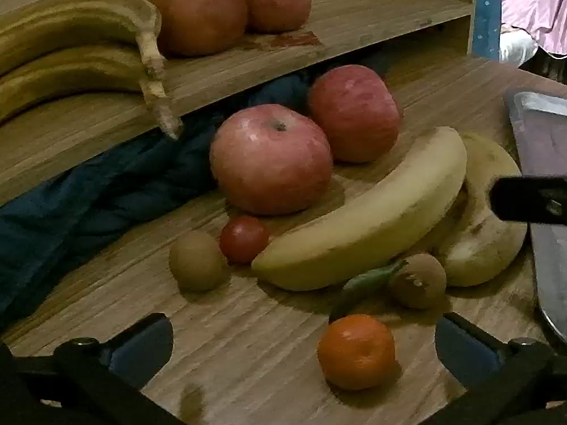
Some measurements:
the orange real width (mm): 29
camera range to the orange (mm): 149
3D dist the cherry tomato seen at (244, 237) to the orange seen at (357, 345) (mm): 83
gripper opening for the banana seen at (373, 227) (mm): 29
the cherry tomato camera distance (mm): 206
